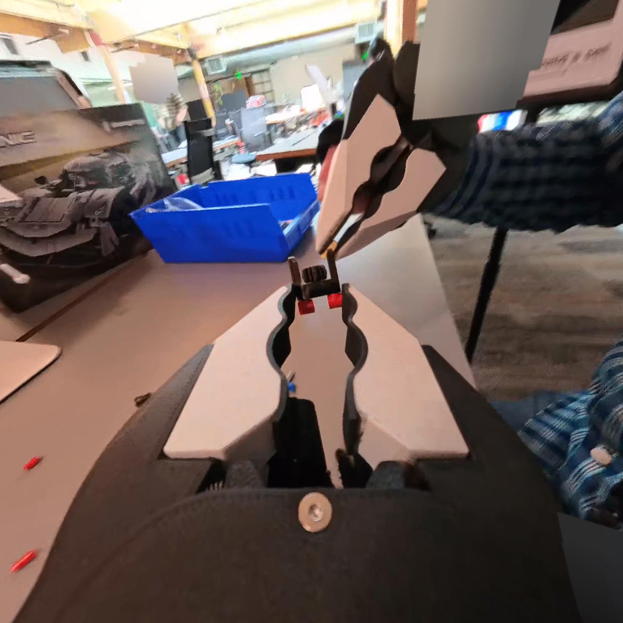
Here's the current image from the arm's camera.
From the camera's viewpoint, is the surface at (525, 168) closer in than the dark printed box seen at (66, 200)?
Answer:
yes
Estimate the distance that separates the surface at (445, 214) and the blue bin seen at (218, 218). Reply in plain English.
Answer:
roughly 13.4 inches
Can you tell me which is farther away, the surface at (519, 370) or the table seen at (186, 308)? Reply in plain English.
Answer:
The surface at (519, 370) is the farther one.
